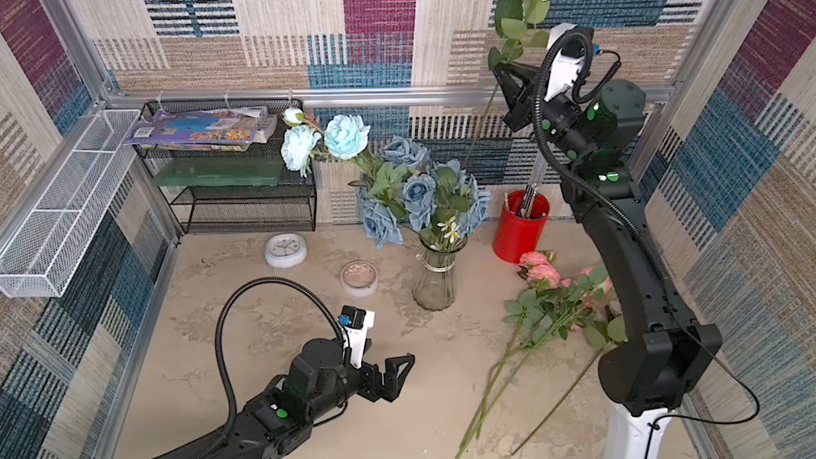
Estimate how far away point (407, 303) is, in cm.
107.2
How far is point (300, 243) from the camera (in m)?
1.15
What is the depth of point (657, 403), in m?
0.58
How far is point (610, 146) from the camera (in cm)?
58.5
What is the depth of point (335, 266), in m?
1.15
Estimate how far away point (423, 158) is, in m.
0.81
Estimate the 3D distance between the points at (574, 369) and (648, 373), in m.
0.47
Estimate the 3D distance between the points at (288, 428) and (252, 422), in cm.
4.7
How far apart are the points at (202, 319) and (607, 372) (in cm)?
84.0
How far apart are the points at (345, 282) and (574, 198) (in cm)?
60.1
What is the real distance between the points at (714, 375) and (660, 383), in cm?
47.9
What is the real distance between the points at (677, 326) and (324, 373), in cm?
42.9
